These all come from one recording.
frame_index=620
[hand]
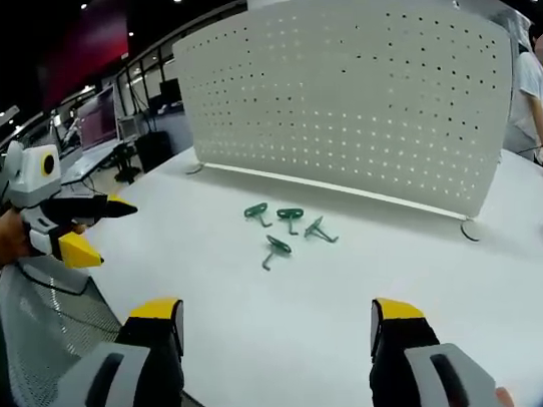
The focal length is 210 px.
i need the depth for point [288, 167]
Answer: 44.6 centimetres.
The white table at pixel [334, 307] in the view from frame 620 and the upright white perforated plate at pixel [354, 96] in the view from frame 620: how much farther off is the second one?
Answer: 7.5 centimetres.
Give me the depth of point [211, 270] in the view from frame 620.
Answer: 28.5 centimetres.
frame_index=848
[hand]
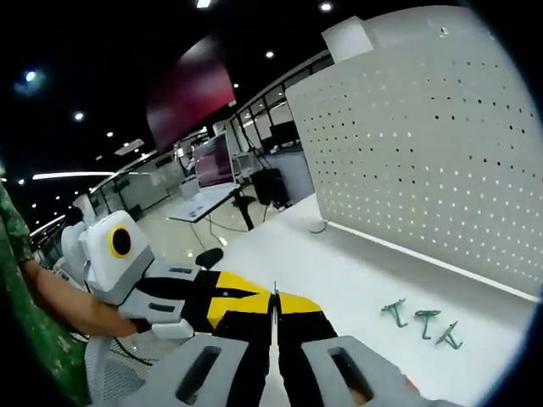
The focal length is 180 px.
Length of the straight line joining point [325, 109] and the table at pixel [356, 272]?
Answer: 32.4 centimetres.
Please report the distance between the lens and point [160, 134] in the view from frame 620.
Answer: 228.7 centimetres.
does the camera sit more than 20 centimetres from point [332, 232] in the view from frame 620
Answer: Yep.
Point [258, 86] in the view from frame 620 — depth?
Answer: 36.9 centimetres.
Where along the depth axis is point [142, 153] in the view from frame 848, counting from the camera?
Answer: 459.1 centimetres.
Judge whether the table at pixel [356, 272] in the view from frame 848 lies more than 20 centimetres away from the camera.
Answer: Yep.
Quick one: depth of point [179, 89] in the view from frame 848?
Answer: 54.8 centimetres.
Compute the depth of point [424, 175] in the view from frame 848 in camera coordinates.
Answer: 20.0 centimetres.
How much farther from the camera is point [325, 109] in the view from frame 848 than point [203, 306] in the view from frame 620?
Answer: 6.7 centimetres.
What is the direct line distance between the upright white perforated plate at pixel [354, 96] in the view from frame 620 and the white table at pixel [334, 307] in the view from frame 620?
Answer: 30.9 centimetres.
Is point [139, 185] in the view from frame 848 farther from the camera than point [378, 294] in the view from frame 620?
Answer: Yep.
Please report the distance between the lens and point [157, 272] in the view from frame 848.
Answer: 13.9 centimetres.
